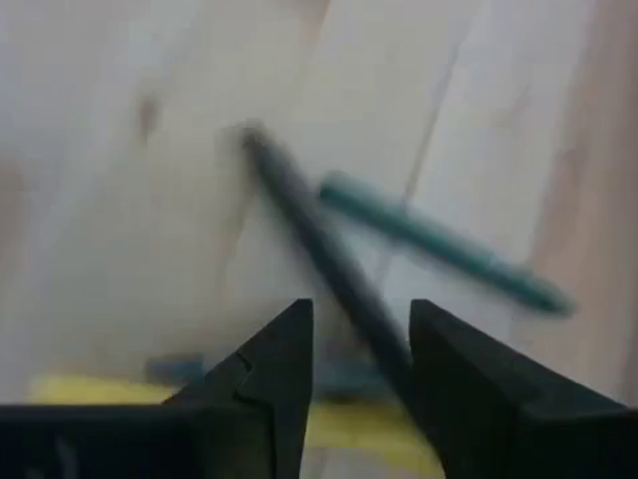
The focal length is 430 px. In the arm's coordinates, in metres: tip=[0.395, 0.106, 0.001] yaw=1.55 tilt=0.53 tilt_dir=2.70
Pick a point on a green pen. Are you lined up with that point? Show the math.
Green pen: at (348, 194)
Going straight down, the gripper lands at: (351, 313)
Gap right in the picture: about 0.000 m
Gap up in the picture: about 0.035 m
Picture right, in the arm's axes = (cos(yaw), sin(yaw)) = (cos(1.55), sin(1.55)) = (0.021, 1.000)
Picture up, in the arm's axes = (-sin(yaw), cos(yaw)) = (-1.000, 0.021)
Move = gap right * picture right + gap up * picture up = 0.000 * (0.021, 1.000) + 0.035 * (-1.000, 0.021) = (-0.035, 0.001) m
New position = tip + move = (0.395, 0.106) + (-0.035, 0.001) = (0.360, 0.107) m
Distance to move = sqrt((-0.035)^2 + 0.001^2) = 0.035 m
Lined up (within 0.02 m)? 0.035 >= 0.02, so no
